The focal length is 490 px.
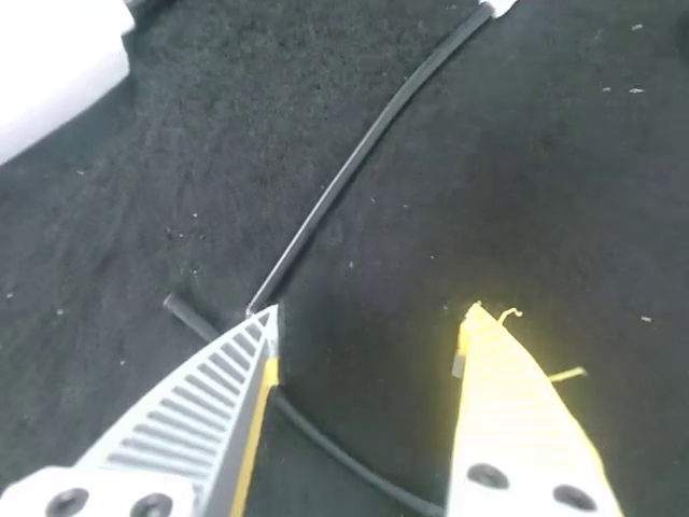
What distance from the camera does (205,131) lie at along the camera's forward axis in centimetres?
15.3

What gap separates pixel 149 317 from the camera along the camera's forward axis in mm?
147

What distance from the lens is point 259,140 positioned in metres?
0.157

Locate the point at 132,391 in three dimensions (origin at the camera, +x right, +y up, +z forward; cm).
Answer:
(-5.8, -4.1, 14.4)

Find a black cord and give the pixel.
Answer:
(356, 162)

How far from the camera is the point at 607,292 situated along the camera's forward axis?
0.180 metres

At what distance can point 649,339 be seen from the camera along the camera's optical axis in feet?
0.597

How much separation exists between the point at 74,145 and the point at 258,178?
5.4 cm

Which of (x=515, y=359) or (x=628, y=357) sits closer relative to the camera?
(x=515, y=359)

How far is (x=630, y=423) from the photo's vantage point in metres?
0.178

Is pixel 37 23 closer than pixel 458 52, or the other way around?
pixel 37 23

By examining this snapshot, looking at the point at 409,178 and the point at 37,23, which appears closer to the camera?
the point at 37,23

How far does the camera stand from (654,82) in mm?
191

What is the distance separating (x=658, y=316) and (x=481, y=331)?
0.110 m

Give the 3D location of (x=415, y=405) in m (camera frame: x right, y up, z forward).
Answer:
(0.027, -0.050, 0.162)

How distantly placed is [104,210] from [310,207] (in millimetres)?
62

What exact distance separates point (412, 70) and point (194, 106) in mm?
75

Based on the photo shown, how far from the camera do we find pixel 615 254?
182 millimetres
